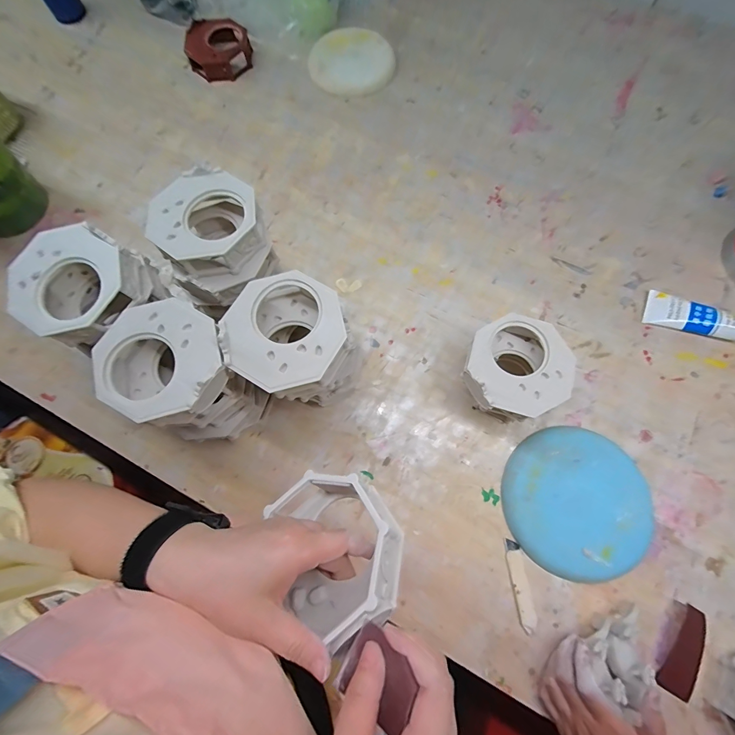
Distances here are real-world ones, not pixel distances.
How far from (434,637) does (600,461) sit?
306 mm

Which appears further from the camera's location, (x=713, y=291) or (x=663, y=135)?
(x=663, y=135)

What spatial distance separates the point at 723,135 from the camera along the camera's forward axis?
0.639 m

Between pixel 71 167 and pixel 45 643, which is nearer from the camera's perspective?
pixel 45 643

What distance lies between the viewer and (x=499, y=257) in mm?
572

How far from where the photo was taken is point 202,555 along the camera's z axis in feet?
0.795

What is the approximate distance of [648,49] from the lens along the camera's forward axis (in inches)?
28.11

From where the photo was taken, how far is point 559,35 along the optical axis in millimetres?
710

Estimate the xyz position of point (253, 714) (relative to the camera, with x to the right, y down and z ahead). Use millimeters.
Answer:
(-57, 172, 175)

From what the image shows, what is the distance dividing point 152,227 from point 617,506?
643 millimetres

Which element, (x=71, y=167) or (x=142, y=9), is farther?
(x=142, y=9)

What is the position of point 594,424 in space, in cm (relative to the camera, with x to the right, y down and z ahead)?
(31.7, 8.0, 49.3)

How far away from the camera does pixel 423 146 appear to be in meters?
0.632

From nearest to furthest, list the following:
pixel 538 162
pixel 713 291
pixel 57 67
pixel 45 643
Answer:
pixel 45 643 → pixel 713 291 → pixel 538 162 → pixel 57 67

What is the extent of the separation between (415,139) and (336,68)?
0.705ft

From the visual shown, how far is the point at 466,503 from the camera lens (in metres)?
0.467

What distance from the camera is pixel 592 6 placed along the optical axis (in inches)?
28.58

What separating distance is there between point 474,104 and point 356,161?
0.843ft

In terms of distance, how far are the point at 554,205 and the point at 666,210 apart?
0.184m

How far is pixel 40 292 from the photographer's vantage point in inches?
14.51

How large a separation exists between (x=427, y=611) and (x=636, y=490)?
0.310 metres

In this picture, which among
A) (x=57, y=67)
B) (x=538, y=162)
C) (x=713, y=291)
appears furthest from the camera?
(x=57, y=67)

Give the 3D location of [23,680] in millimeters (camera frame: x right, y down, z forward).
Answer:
(-148, 135, 152)
